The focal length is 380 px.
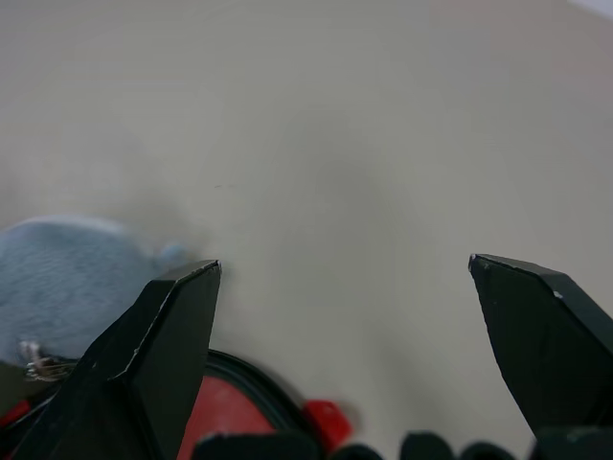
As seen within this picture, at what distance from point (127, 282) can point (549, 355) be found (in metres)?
0.166

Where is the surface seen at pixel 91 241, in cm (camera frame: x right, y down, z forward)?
(-9.8, 0.6, 17.5)

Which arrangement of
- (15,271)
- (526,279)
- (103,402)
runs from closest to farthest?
(103,402) < (526,279) < (15,271)

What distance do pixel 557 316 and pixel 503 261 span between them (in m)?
0.025

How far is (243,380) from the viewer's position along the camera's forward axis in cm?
19.7

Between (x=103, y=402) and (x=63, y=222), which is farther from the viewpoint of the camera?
(x=63, y=222)

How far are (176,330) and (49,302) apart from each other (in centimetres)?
12.5

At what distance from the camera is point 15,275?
16.1 cm

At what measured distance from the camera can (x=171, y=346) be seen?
7.0 cm

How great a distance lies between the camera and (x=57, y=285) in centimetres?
16.4

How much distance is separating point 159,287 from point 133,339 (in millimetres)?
14

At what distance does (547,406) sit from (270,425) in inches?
5.60

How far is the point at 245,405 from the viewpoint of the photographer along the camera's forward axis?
19.0 centimetres

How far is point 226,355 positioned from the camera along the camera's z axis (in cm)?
20.4

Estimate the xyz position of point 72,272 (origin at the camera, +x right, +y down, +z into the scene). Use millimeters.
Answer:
(-102, 19, 167)

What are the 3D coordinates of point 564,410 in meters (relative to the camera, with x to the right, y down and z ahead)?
(0.047, 0.032, 0.067)

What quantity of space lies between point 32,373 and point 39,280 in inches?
1.78

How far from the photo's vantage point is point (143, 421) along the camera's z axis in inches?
2.42

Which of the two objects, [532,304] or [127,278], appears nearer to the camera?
[532,304]

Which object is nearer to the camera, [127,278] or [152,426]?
[152,426]

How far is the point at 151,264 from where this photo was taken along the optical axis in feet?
0.630

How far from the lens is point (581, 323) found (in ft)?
0.209

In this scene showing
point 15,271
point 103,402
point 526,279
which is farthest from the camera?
point 15,271
